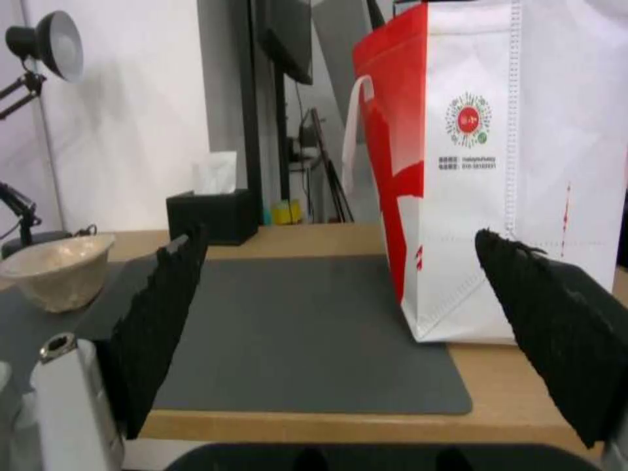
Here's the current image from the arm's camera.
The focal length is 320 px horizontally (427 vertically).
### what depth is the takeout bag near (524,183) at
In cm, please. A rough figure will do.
The takeout bag near (524,183) sits 34 cm from the camera.

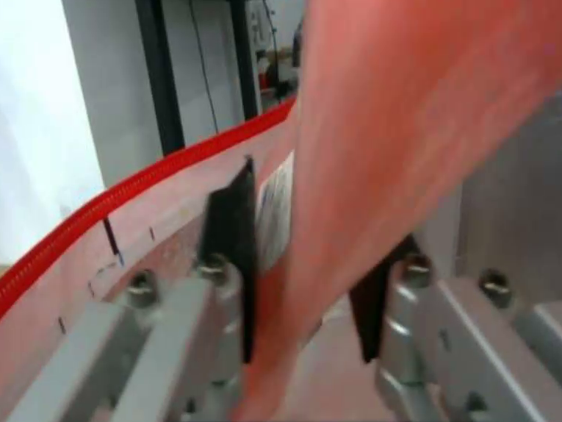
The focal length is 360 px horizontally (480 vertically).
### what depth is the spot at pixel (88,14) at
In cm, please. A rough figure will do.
The spot at pixel (88,14) sits 69 cm from the camera.

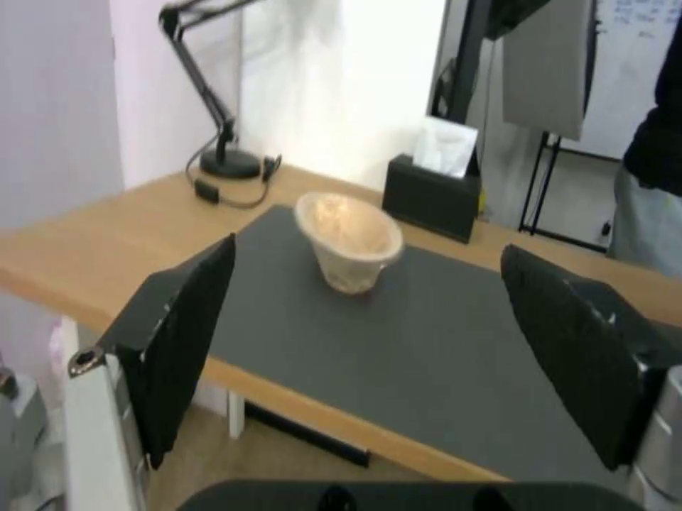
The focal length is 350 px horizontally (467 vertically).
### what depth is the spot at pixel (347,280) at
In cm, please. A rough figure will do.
The spot at pixel (347,280) sits 46 cm from the camera.

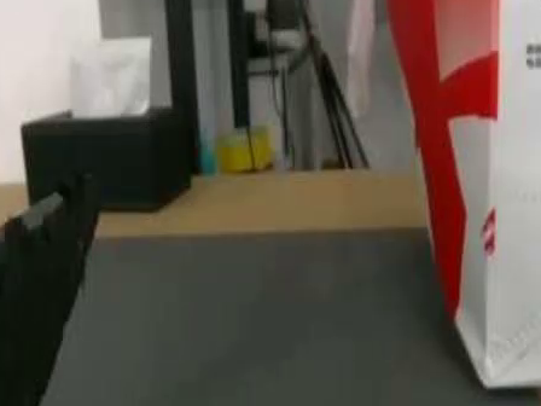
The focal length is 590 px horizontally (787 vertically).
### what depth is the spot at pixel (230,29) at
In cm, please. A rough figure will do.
The spot at pixel (230,29) sits 156 cm from the camera.

